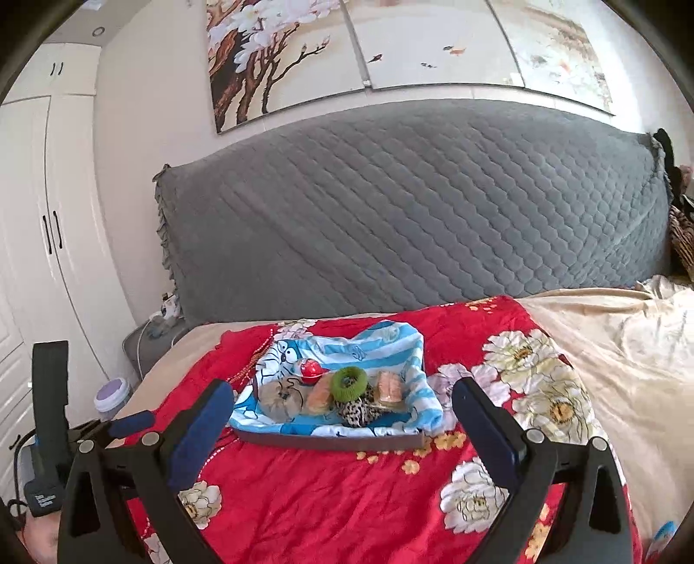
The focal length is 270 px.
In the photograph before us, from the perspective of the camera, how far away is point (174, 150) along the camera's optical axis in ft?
2.869

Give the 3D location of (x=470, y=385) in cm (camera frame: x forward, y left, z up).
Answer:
(9.6, -5.1, -3.3)

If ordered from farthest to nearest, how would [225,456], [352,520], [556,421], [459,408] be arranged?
[225,456]
[556,421]
[352,520]
[459,408]

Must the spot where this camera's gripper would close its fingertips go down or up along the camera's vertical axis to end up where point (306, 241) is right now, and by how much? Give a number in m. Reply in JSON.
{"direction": "up", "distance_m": 0.208}

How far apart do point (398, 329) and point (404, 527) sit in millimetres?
337

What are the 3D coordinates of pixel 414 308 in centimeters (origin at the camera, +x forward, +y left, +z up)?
(71.7, -19.1, -1.5)

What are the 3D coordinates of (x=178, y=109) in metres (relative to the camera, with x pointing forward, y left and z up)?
(0.782, 0.750, 0.875)

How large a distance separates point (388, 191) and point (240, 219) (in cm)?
43.8

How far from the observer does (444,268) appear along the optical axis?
0.676 m

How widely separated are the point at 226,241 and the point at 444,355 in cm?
69.1

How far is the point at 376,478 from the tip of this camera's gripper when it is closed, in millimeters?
245

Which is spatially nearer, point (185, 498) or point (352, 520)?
point (352, 520)

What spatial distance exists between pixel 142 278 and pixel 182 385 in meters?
1.118

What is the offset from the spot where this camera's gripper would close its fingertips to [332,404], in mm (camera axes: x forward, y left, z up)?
(280, 22, -127)

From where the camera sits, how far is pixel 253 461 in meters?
0.342

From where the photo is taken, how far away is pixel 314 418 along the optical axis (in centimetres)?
40.4

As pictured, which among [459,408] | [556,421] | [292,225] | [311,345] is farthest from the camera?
[292,225]

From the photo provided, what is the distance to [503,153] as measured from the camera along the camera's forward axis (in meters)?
0.553

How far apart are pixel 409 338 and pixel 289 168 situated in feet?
1.853

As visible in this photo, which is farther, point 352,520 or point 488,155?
point 488,155

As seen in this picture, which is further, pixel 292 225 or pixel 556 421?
pixel 292 225

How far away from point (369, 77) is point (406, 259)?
0.669m

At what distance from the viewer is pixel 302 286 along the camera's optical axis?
76.2 centimetres

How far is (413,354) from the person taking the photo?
1.420 ft

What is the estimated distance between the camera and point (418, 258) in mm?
682

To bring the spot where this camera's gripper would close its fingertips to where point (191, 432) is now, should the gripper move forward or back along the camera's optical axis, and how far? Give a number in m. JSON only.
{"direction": "back", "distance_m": 0.059}

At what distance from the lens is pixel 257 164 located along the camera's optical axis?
0.691 meters
